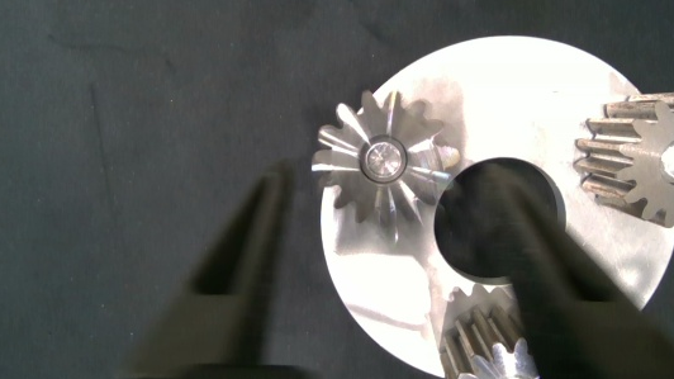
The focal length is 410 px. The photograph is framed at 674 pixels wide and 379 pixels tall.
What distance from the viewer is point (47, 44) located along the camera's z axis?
0.160 metres

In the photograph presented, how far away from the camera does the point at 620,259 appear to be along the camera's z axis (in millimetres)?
155

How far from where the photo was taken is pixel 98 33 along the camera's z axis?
158mm

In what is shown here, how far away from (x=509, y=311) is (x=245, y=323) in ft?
0.394

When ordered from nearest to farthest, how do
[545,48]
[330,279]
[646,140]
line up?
[646,140] → [545,48] → [330,279]

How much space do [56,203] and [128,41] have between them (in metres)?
0.073

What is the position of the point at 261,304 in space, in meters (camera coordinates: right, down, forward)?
(-0.015, 0.023, 0.082)

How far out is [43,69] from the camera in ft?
0.531

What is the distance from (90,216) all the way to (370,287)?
11.8 cm

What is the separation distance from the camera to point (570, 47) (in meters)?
0.144

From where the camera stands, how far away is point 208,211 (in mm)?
168

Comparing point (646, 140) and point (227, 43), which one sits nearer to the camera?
point (646, 140)

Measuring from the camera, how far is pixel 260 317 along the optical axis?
8.1 centimetres

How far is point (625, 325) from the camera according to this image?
0.238ft

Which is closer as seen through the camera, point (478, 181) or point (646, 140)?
point (646, 140)

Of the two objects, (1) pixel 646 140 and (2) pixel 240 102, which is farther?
(2) pixel 240 102

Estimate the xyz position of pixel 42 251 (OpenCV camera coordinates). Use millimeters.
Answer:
(-123, 26, 175)

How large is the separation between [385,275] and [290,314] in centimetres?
4.5

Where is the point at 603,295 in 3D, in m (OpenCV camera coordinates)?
(0.053, 0.021, 0.079)

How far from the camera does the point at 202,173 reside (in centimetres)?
16.5

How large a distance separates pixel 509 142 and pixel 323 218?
0.247 feet

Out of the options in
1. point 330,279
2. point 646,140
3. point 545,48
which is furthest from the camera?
point 330,279

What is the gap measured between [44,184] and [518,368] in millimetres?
193
